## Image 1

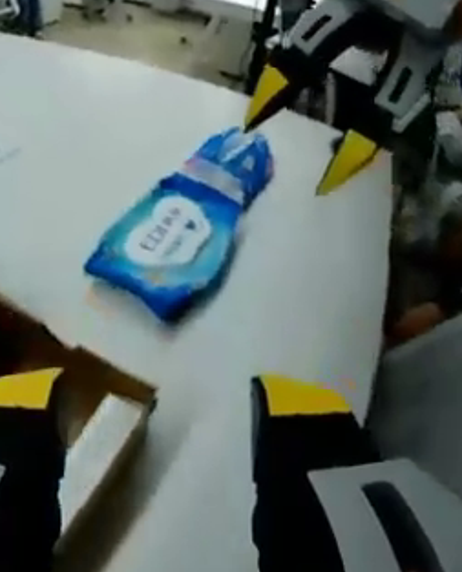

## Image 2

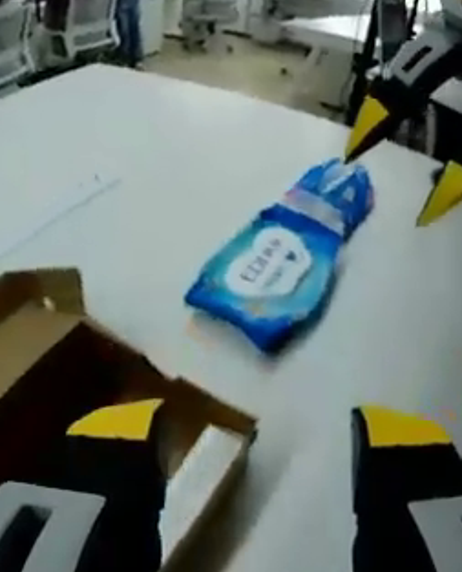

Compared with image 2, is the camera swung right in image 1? Yes
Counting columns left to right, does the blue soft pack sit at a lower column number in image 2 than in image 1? No
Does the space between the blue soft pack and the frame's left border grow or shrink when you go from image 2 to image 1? Shrink
